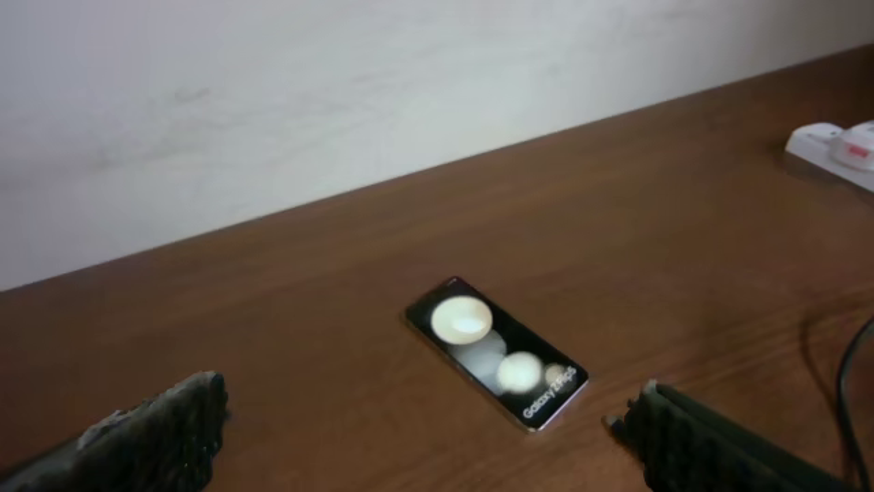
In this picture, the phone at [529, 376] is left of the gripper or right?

right

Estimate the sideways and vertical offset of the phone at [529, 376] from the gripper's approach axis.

right 75 mm, down 183 mm

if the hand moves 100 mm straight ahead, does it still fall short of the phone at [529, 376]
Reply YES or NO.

YES

